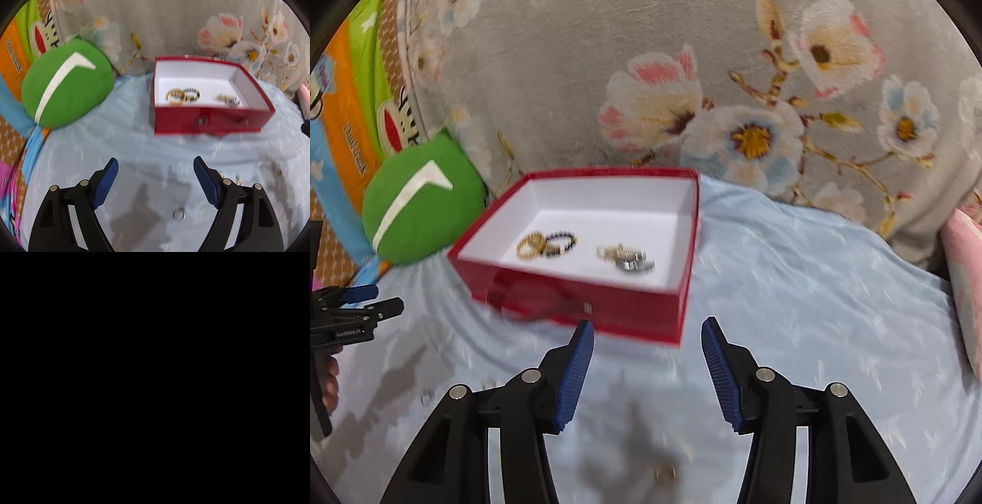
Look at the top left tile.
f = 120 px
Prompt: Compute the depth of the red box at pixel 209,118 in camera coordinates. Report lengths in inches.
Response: 9.0

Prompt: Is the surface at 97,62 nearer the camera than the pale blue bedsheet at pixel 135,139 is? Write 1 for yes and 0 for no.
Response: 0

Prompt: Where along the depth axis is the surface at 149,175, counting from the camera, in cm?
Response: 21.2

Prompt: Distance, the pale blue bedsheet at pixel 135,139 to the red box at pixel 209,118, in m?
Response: 0.170

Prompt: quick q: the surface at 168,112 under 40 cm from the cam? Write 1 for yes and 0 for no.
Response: 1

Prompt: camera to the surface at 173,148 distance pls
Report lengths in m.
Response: 0.252

